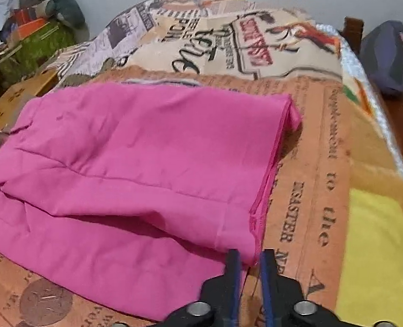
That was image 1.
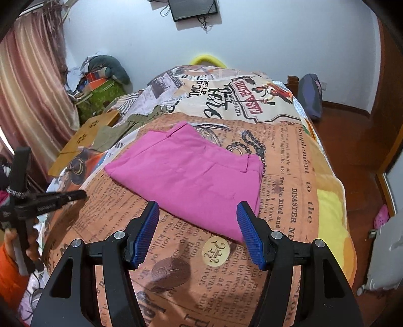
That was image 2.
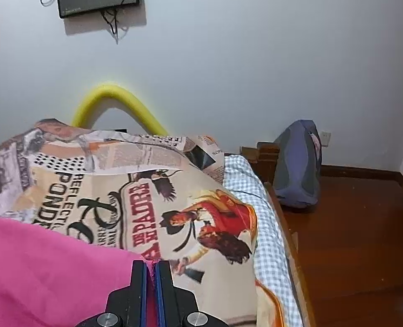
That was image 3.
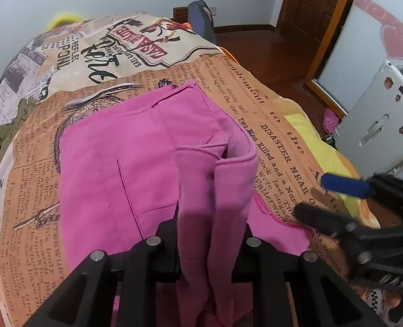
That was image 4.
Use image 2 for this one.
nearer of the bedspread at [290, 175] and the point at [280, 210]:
the point at [280, 210]
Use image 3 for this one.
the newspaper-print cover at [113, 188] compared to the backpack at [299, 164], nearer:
the newspaper-print cover
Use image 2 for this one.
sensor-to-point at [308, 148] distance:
284 mm
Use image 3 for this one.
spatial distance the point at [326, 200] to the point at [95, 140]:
1274 mm
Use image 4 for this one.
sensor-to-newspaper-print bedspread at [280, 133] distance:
231 mm
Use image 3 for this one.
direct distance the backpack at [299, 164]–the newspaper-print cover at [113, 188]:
1019 mm
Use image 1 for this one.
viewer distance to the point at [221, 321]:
71 mm
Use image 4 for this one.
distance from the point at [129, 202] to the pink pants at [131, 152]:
45 mm
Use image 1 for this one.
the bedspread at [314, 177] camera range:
224 mm
